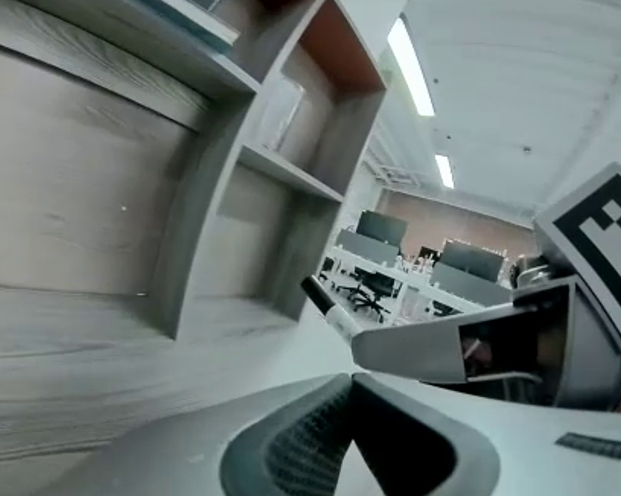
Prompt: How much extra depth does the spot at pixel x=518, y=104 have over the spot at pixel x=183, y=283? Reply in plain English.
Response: Looks like 1.27 m.

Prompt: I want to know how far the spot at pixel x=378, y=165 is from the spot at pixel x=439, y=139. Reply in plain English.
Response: 1.59 m

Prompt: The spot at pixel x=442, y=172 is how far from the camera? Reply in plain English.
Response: Approximately 3.34 m.

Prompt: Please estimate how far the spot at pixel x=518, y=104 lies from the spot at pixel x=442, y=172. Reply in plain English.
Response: I get 1.80 m.

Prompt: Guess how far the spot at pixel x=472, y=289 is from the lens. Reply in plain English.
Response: 1.83 m, roughly.

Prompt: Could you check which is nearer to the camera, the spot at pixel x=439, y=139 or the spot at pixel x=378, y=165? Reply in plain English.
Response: The nearer one is the spot at pixel x=439, y=139.

